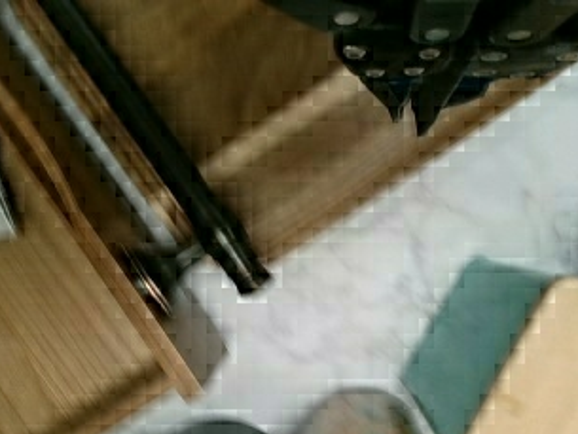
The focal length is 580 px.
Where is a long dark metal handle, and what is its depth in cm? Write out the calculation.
Pixel: (220, 234)
Opposite edges: (142, 149), (169, 129)
Span in the image = √((169 − 142)² + (149 − 129)²) = 34 px
True span ≈ 2.0 cm
Depth = focal length × true span ÷ span in the image = 580 × 2.0 ÷ 34 = 34.1 cm
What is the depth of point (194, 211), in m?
0.34
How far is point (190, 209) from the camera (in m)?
0.34
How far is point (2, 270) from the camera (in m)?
0.40
